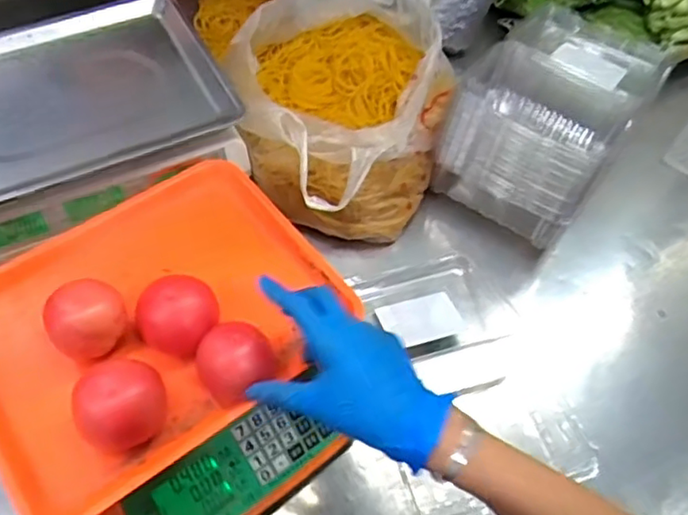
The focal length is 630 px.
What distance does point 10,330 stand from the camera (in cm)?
50.1

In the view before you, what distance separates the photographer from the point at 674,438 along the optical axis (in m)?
0.60

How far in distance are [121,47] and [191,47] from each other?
3.28 inches

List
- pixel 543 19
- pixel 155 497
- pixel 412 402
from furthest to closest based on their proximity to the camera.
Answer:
pixel 543 19, pixel 155 497, pixel 412 402

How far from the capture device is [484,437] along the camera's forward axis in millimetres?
414

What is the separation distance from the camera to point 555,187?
0.63 meters

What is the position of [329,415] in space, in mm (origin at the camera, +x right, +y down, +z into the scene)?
(-10, 106, 422)

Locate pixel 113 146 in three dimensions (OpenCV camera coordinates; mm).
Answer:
(-244, -117, 652)

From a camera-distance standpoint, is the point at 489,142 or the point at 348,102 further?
the point at 348,102

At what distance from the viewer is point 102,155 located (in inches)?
25.53

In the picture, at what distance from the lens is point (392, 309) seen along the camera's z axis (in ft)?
2.19

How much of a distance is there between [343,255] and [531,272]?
0.22 meters

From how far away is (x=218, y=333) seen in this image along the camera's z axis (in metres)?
0.47

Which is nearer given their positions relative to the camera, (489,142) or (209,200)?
(209,200)

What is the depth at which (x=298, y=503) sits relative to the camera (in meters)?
0.55

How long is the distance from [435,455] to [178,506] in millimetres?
224

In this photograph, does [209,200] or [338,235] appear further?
[338,235]

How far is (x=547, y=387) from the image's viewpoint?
0.63m

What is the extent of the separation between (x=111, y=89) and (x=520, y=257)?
19.52 inches

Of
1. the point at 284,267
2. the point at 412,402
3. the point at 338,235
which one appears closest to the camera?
the point at 412,402

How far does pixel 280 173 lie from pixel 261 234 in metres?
0.14

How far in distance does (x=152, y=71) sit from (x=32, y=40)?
0.494 feet

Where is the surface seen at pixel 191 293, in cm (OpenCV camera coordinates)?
(-12.0, 2.8, 48.8)
